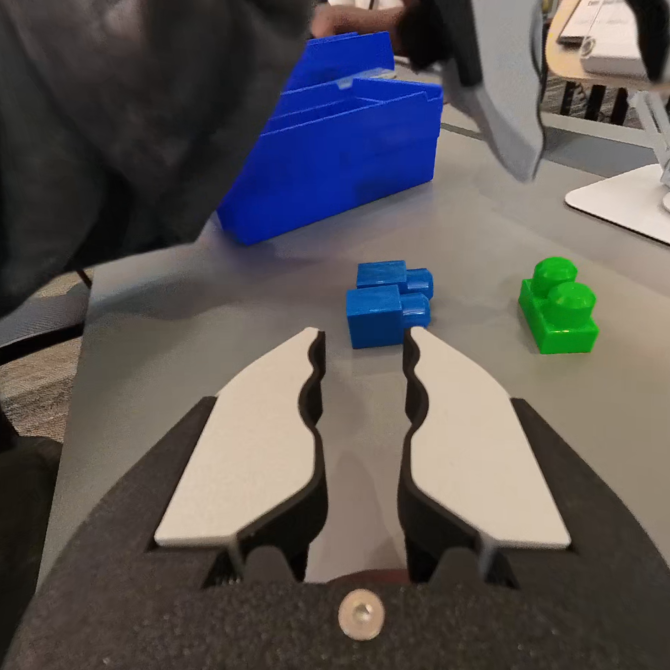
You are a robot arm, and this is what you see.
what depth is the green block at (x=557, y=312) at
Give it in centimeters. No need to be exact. 22
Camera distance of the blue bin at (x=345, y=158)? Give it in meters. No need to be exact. 0.42
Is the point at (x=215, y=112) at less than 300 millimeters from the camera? yes
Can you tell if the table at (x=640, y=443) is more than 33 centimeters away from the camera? no
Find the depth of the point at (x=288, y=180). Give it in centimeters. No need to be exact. 41
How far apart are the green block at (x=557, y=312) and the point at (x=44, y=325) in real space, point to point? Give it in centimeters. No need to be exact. 45
